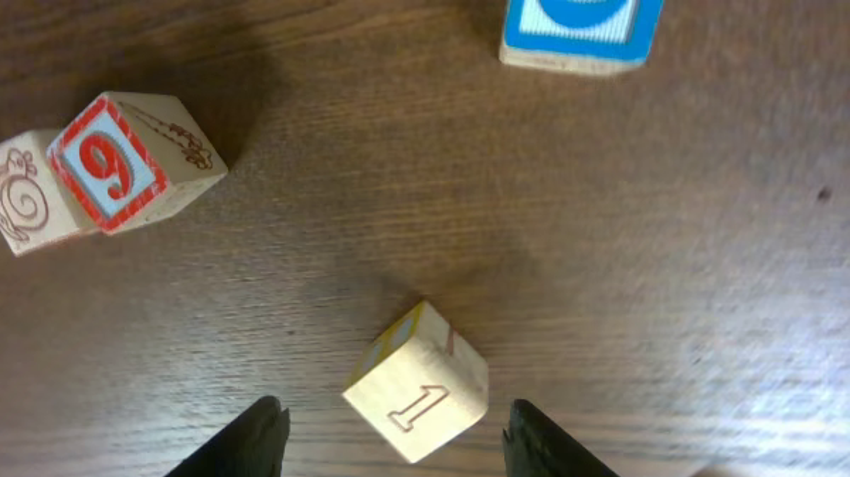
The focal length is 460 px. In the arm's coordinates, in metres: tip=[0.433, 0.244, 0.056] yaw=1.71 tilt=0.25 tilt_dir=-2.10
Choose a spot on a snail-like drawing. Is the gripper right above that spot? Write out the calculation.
Snail-like drawing: at (14, 196)
Spot straight below the gripper: (416, 348)
Error right in the image ≈ -0.122 m
Error up in the image ≈ 0.038 m
Image right, in the arm's axes = (cos(yaw), sin(yaw)) = (cos(1.71), sin(1.71)) = (-0.139, 0.990)
Image up, in the arm's axes = (-sin(yaw), cos(yaw)) = (-0.990, -0.139)
Move = error right * image right + error up * image up = -0.122 * (-0.139, 0.990) + 0.038 * (-0.990, -0.139) = (-0.021, -0.126) m
Goal = tip + move = (0.433, 0.244) + (-0.021, -0.126) = (0.412, 0.118) m
Distance to move = sqrt((-0.021)^2 + (-0.126)^2) = 0.128 m
Lined up (within 0.02 m)? 0.128 >= 0.02, so no
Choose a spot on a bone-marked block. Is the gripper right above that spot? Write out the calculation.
Bone-marked block: at (417, 387)
Spot straight below the gripper: (416, 348)
Error right in the image ≈ 0.000 m
Error up in the image ≈ -0.011 m
Image right, in the arm's axes = (cos(yaw), sin(yaw)) = (cos(1.71), sin(1.71)) = (-0.139, 0.990)
Image up, in the arm's axes = (-sin(yaw), cos(yaw)) = (-0.990, -0.139)
Move = error right * image right + error up * image up = 0.000 * (-0.139, 0.990) + (-0.011) * (-0.990, -0.139) = (0.011, 0.002) m
Goal = tip + move = (0.433, 0.244) + (0.011, 0.002) = (0.444, 0.246) m
Distance to move = sqrt(0.011^2 + 0.002^2) = 0.011 m
Lined up (within 0.02 m)? 0.011 < 0.02, so yes
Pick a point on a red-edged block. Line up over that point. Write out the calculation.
Red-edged block: at (111, 174)
Spot straight below the gripper: (416, 348)
Error right in the image ≈ -0.087 m
Error up in the image ≈ 0.045 m
Image right, in the arm's axes = (cos(yaw), sin(yaw)) = (cos(1.71), sin(1.71)) = (-0.139, 0.990)
Image up, in the arm's axes = (-sin(yaw), cos(yaw)) = (-0.990, -0.139)
Move = error right * image right + error up * image up = -0.087 * (-0.139, 0.990) + 0.045 * (-0.990, -0.139) = (-0.032, -0.092) m
Goal = tip + move = (0.433, 0.244) + (-0.032, -0.092) = (0.401, 0.152) m
Distance to move = sqrt((-0.032)^2 + (-0.092)^2) = 0.097 m
Lined up to begin with (within 0.02 m)? 0.097 >= 0.02, so no
